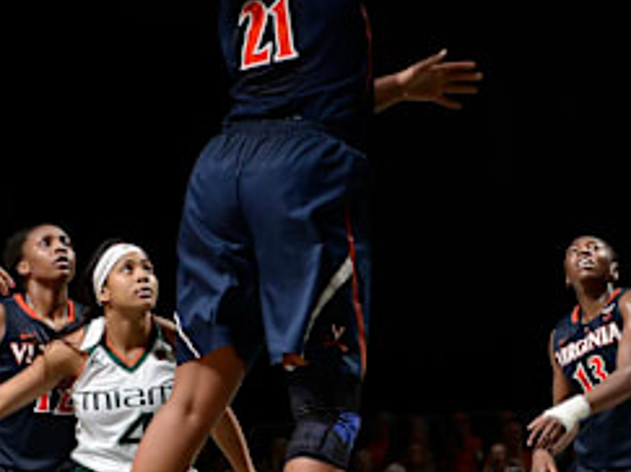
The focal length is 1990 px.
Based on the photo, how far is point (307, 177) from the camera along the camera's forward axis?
4.71 m

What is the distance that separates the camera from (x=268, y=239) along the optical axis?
4681mm

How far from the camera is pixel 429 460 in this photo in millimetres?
17499

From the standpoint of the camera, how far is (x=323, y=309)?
465 cm

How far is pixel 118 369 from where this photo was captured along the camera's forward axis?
289 inches

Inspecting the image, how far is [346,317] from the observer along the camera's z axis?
4.70 metres

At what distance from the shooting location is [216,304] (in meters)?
4.74
